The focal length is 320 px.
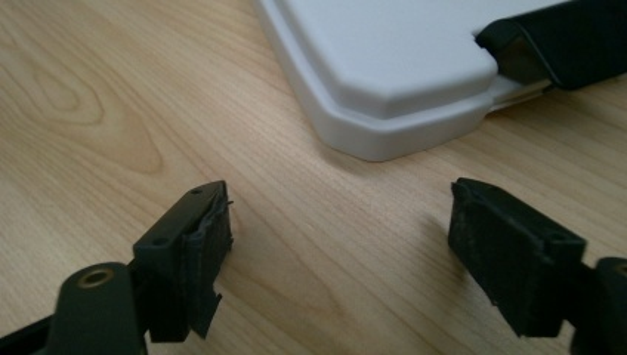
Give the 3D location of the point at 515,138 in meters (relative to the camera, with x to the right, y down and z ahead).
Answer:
(0.082, -0.016, 0.128)

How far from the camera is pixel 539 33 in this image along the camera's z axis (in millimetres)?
99

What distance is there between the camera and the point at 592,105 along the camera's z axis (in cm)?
13.7

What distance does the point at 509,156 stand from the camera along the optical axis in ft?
0.409

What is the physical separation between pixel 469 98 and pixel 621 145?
7.2 cm

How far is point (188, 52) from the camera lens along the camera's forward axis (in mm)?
145

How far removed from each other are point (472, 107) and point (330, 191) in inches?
2.31

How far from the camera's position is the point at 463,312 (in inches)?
3.90

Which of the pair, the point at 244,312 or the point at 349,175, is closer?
the point at 244,312

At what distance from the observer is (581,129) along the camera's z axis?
0.131 m

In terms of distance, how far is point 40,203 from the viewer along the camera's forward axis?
110 mm

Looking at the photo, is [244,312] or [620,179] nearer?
[244,312]

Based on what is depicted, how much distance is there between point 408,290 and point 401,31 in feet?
0.287

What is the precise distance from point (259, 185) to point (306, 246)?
0.028 metres

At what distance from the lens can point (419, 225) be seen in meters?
0.111

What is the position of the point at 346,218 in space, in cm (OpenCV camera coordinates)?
(1.2, 1.4, 11.1)

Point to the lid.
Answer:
(383, 67)

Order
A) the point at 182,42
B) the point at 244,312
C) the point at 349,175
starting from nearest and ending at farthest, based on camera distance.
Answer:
the point at 244,312, the point at 349,175, the point at 182,42
